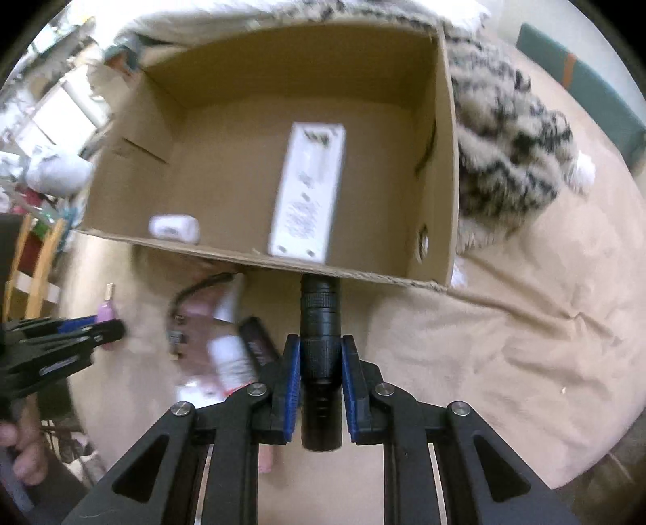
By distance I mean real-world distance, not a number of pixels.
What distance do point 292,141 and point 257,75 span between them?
88 mm

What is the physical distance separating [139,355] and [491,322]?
32.7 centimetres

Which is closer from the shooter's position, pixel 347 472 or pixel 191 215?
pixel 347 472

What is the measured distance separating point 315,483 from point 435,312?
0.167 metres

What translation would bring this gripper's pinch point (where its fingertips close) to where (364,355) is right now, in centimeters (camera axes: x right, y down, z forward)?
(3.1, 1.9, 5.0)

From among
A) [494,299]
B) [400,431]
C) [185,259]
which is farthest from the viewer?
[185,259]

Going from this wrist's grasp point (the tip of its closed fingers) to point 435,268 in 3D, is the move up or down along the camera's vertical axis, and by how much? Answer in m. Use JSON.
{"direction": "up", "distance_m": 0.043}

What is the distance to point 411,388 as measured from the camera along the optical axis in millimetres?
167

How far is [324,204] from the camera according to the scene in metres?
0.190

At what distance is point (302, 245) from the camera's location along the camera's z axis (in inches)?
7.61

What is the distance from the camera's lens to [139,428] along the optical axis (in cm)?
16.4

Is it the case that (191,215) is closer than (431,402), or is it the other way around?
(431,402)

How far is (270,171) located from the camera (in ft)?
0.708

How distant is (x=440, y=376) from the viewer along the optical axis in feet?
0.547

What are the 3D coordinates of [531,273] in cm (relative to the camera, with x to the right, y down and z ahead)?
(20.8, -0.7, 18.1)

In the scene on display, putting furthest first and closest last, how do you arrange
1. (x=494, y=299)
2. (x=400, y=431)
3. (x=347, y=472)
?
(x=494, y=299) > (x=347, y=472) > (x=400, y=431)

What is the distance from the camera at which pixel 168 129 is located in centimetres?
21.2

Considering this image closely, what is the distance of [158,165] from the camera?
0.719 ft

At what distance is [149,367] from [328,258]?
7.75 inches

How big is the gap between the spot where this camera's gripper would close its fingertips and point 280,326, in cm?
7.0

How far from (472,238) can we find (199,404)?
257 millimetres

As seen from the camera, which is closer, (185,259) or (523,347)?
(523,347)

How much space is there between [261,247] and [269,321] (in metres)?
0.065

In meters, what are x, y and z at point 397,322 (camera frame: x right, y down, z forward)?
(0.059, 0.033, 0.184)

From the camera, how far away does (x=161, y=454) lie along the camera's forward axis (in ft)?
0.155

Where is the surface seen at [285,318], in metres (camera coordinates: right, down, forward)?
(-0.028, 0.030, 0.192)

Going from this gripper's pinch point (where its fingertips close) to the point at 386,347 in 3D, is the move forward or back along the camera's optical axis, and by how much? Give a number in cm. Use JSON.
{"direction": "forward", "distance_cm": 5.0}
